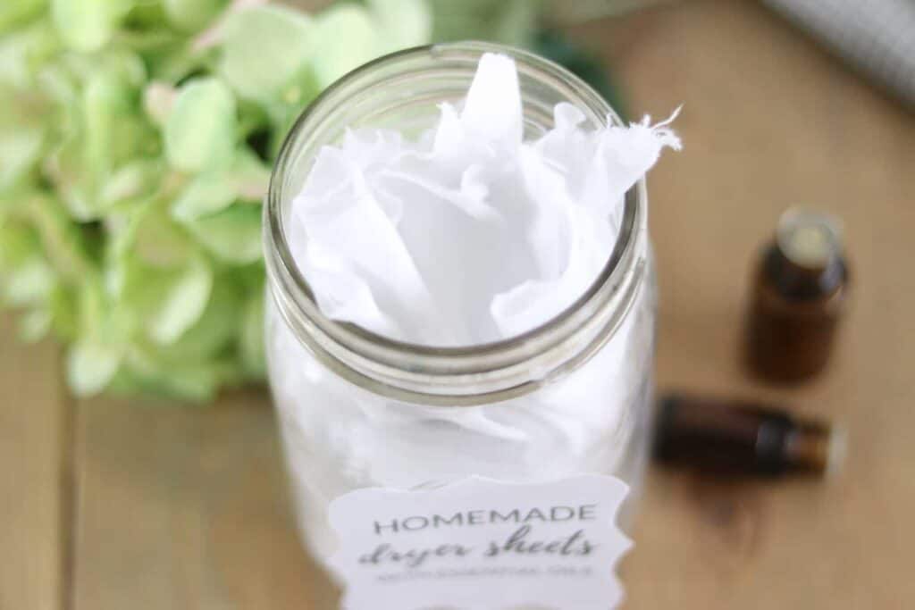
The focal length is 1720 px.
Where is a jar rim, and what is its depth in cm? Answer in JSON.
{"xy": [420, 356], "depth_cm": 35.7}
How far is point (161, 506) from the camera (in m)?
0.492
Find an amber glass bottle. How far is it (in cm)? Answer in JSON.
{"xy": [797, 297], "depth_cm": 49.0}
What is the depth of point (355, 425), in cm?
39.0
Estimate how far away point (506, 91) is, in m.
0.376
